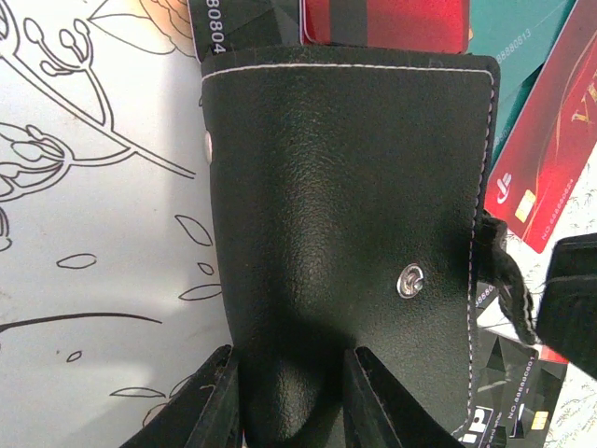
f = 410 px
**how far is it the surface at column 418, row 368 to the surface at column 10, row 83
Answer in inches.**
4.4 inches

**How much larger is the depth of the surface at column 550, row 395 than that of the surface at column 72, row 53, in inches?**
4.4 inches

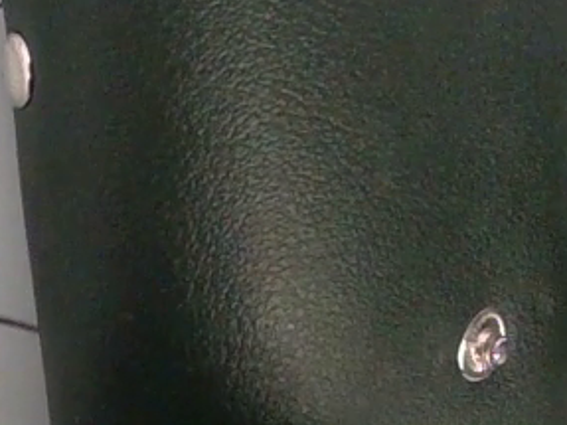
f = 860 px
**how far is it the surface at column 234, row 416 to the surface at column 311, row 406
Answer in inches.**
0.3 inches

**How much larger is the depth of the surface at column 423, row 418 than that of the surface at column 153, row 188, in inches?**
0.9 inches

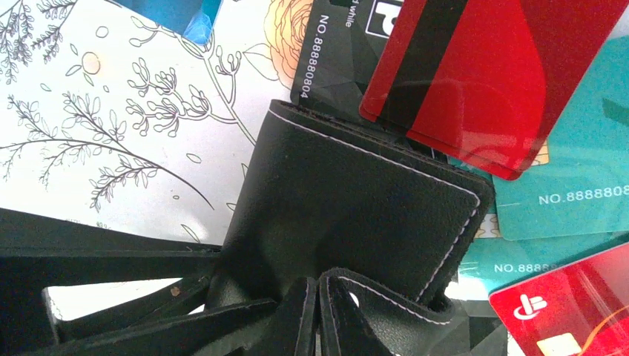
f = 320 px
**how far is it the surface at column 314, row 100 to the surface at column 248, row 322
Answer in inches.**
3.0 inches

**How much larger is the depth of the surface at column 248, row 322 than that of the surface at column 290, row 331, in inches?**
1.4 inches

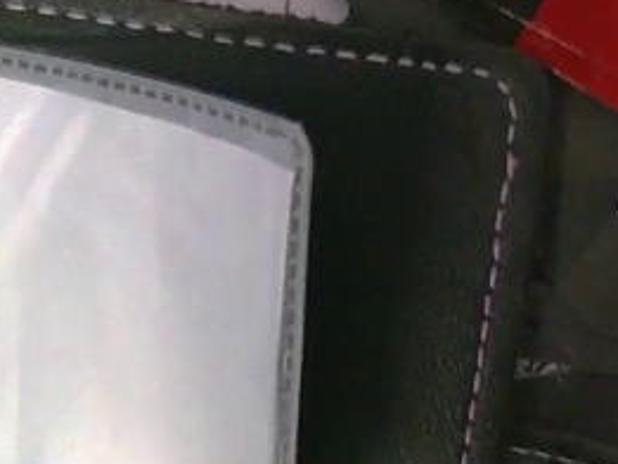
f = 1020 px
**how far is it the surface at column 183, row 183 to the surface at column 583, row 349
Answer in inches.**
1.8 inches

